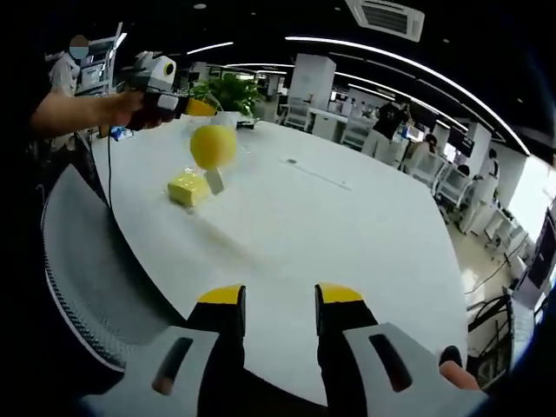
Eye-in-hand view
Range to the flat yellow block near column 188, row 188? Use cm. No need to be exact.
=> 37cm
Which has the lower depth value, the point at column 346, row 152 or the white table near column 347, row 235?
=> the white table near column 347, row 235
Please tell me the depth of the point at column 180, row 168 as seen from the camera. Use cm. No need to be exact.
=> 52cm
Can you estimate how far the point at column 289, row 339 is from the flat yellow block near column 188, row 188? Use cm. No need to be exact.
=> 35cm
